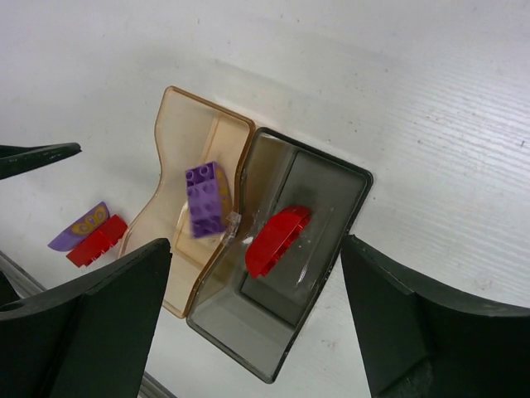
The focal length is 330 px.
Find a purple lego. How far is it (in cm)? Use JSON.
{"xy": [203, 199], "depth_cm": 28.0}
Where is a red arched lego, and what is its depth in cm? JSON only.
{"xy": [277, 240], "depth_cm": 24.2}
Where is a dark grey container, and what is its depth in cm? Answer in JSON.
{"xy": [311, 264], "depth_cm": 26.9}
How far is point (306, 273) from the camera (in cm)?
27.2
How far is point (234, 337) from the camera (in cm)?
25.1
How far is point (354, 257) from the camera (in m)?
0.127
